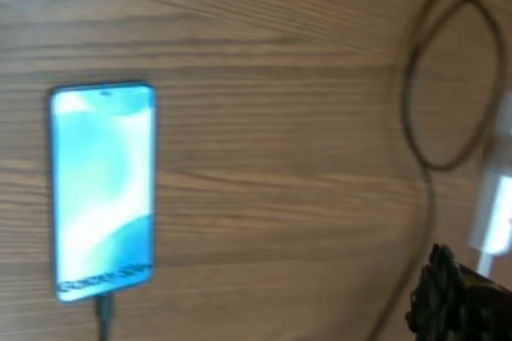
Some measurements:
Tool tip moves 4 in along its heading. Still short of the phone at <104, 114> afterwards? Yep
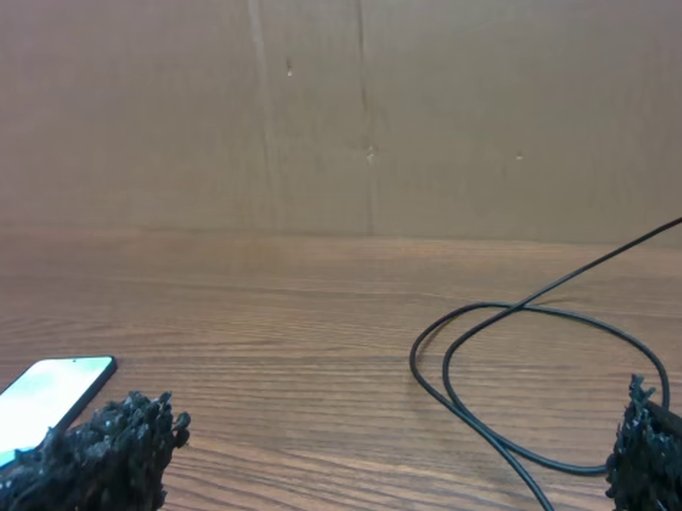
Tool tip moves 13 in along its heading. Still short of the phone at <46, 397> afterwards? Nope
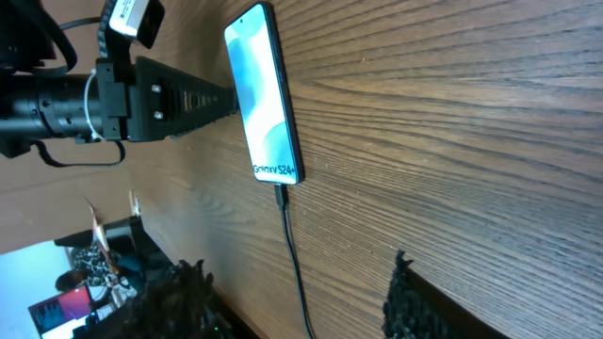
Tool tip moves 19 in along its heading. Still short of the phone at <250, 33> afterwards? Nope
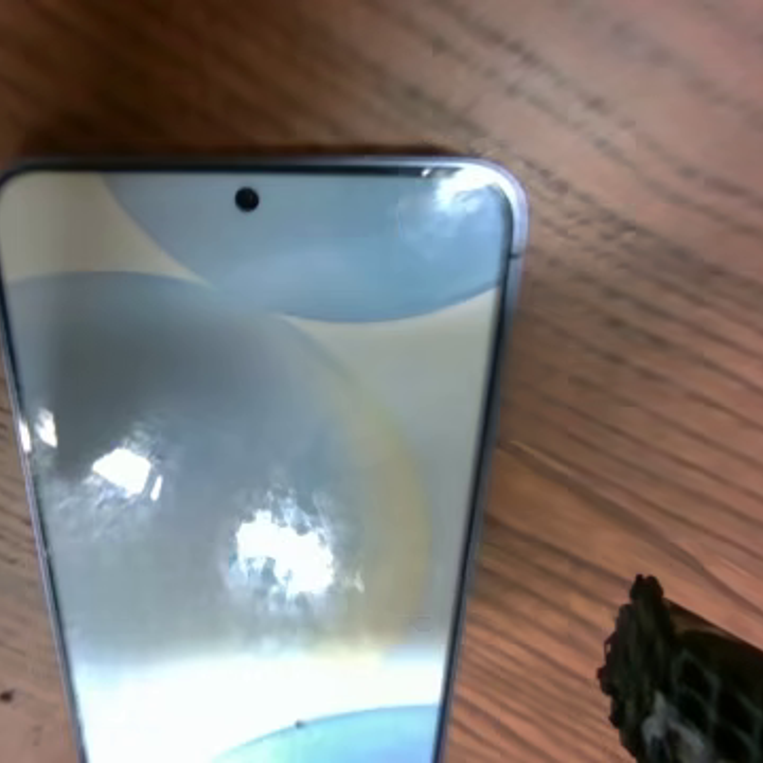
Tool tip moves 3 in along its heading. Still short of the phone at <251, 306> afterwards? Nope
